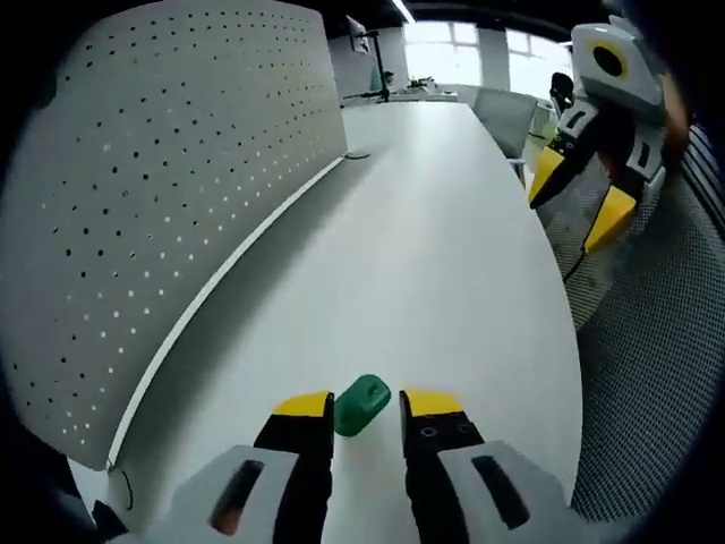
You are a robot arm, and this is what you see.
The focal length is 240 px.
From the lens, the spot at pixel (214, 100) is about 17 cm away.
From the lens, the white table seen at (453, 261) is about 22 cm away.
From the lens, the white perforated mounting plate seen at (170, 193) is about 17 cm away.
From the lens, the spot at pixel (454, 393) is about 14 cm away.
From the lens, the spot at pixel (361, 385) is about 14 cm away.
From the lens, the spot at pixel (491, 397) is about 13 cm away.
